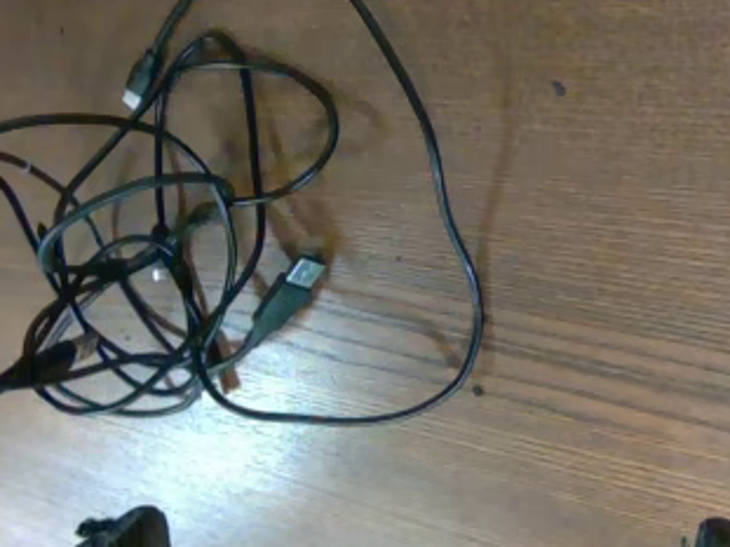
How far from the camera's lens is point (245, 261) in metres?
0.346

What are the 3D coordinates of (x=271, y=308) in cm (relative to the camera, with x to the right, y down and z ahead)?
(-4.0, 1.5, 33.7)

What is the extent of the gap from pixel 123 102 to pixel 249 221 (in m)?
0.087

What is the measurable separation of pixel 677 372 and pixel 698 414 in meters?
0.016

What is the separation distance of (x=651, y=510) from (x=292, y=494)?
6.83 inches

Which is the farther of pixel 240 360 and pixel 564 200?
pixel 240 360

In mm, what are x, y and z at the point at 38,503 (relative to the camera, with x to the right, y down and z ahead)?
(-206, 147, 505)

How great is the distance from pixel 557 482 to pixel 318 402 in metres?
0.113

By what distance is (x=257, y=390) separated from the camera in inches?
14.31

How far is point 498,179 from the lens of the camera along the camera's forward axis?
0.873ft

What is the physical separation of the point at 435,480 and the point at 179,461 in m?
0.158

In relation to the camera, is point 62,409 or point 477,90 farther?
point 62,409

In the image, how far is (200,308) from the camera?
1.215 ft

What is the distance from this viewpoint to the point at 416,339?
30.4 cm

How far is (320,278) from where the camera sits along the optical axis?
323 mm

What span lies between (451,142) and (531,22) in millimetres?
50

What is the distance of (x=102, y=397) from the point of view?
1.427 ft

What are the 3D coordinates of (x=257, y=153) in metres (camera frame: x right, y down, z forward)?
(-0.044, -0.050, 0.325)

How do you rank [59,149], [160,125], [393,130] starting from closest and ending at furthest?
[393,130] < [160,125] < [59,149]

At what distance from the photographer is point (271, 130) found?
0.317 metres

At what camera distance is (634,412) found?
0.853ft

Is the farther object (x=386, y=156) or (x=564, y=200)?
(x=386, y=156)

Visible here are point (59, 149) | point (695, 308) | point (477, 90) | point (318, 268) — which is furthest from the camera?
point (59, 149)
